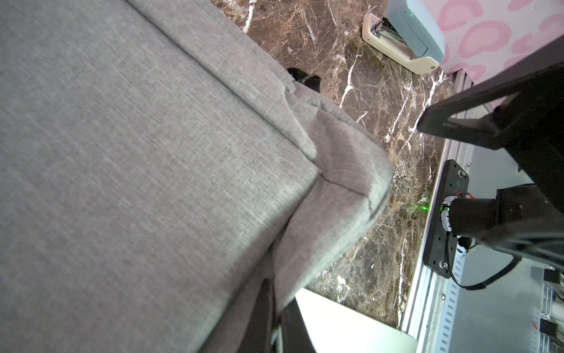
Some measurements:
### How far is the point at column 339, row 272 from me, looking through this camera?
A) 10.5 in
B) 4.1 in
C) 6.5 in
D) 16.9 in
A) 10.5 in

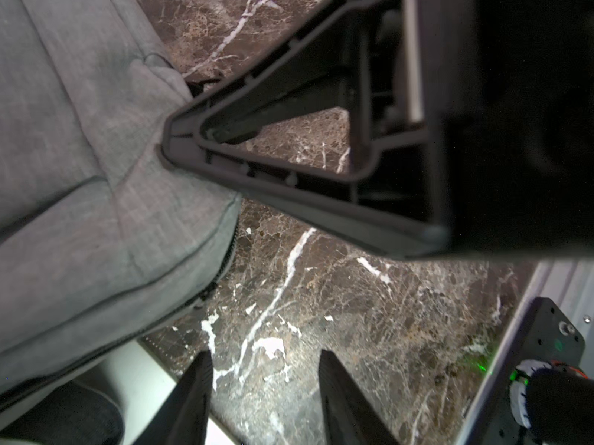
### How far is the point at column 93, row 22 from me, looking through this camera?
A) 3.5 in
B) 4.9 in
A) 3.5 in

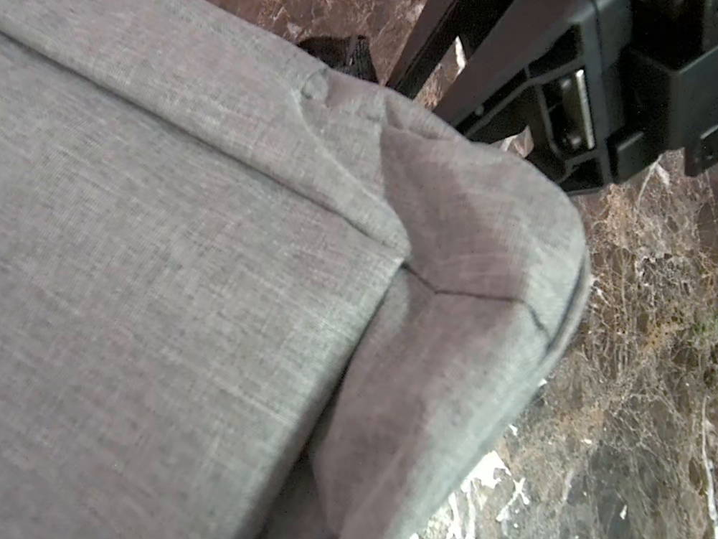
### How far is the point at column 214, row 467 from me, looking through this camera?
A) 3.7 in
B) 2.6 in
A) 3.7 in

